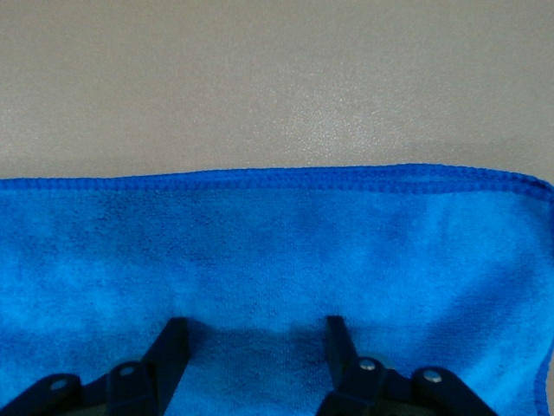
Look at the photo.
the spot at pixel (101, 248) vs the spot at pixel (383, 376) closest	The spot at pixel (383, 376).
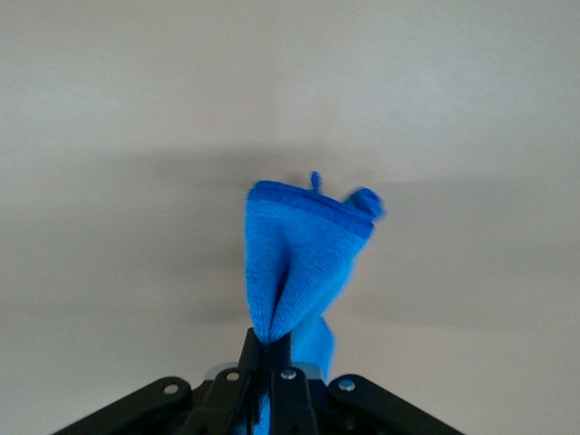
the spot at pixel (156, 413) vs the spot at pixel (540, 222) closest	The spot at pixel (156, 413).
